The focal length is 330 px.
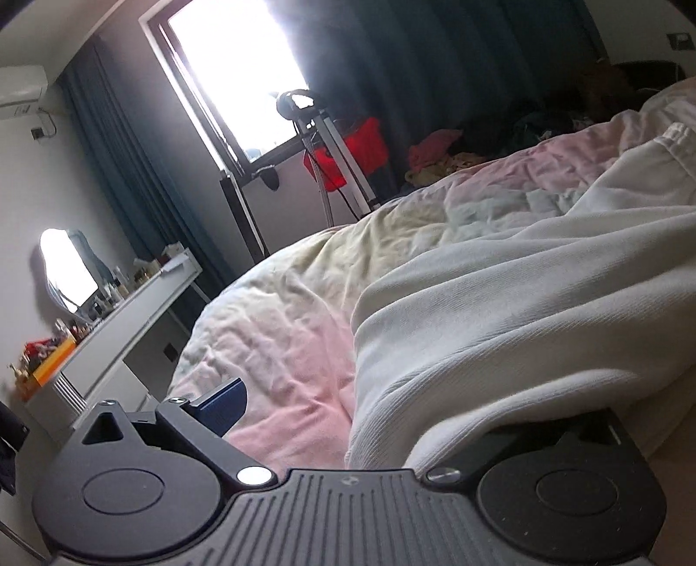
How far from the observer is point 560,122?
98.1 cm

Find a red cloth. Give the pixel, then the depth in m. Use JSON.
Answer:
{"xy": [370, 145], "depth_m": 1.201}

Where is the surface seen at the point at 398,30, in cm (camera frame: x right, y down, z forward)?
(24.6, -138.8, 124.2)

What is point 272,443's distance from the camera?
25.7cm

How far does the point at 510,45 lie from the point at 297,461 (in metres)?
1.940

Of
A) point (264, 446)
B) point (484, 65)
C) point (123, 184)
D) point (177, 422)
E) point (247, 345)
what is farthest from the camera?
point (123, 184)

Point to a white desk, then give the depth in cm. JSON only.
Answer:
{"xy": [131, 314], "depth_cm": 113.2}

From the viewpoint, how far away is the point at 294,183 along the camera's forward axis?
66.88 inches

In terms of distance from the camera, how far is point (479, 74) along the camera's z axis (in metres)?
1.285

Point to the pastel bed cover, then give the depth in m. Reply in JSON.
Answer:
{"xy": [283, 348], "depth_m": 0.375}

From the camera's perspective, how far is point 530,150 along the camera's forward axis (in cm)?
52.1

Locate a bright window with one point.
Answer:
(235,74)

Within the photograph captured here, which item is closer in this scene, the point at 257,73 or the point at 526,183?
the point at 526,183

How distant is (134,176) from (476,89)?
6.994 feet

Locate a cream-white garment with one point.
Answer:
(522,314)

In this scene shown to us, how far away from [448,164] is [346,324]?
1129 millimetres

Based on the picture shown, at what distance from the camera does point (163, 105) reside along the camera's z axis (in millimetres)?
1549

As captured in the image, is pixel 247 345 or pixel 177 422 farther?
pixel 247 345

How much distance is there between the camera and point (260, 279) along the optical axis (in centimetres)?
56.0

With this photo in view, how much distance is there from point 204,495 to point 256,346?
36.1 centimetres

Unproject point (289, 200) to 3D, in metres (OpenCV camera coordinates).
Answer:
(-0.346, -0.547, 1.745)

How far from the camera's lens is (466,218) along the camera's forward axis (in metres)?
0.459
